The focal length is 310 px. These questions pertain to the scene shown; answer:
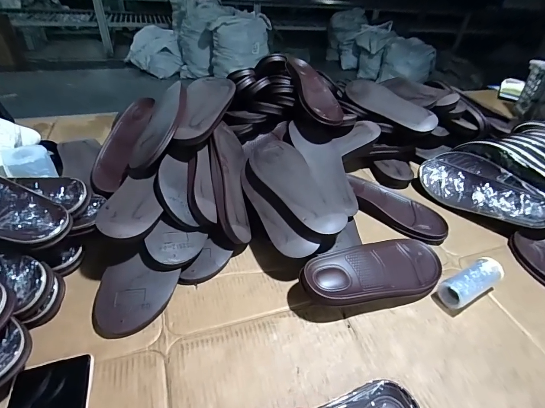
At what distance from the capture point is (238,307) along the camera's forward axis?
0.432 meters

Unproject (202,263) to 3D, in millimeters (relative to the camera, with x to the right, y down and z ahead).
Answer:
(-107, 92, 470)

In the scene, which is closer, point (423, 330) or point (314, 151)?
point (423, 330)

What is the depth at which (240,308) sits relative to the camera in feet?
1.415

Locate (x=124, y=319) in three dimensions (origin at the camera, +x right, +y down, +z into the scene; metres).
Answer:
(-0.189, 0.147, 0.391)

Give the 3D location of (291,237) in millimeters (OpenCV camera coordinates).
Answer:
(29, 52, 469)

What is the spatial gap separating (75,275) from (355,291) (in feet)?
1.330

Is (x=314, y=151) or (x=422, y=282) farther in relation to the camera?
(x=314, y=151)

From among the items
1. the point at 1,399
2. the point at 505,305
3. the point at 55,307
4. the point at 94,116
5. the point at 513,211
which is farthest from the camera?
the point at 94,116

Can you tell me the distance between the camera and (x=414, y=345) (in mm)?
404

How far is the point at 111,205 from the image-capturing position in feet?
1.465

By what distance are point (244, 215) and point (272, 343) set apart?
210mm

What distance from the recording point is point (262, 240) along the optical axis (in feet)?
1.698

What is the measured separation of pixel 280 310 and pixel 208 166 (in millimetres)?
267

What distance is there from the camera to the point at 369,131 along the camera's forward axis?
0.702 m

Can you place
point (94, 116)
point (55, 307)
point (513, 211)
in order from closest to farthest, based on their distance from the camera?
1. point (55, 307)
2. point (513, 211)
3. point (94, 116)

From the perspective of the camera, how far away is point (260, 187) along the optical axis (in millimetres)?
534

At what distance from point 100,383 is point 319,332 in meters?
0.265

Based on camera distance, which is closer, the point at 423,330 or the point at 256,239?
the point at 423,330

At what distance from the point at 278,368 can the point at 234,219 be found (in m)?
0.219

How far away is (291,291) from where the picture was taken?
458mm

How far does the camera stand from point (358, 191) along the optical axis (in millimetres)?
653

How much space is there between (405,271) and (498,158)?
38.1 centimetres
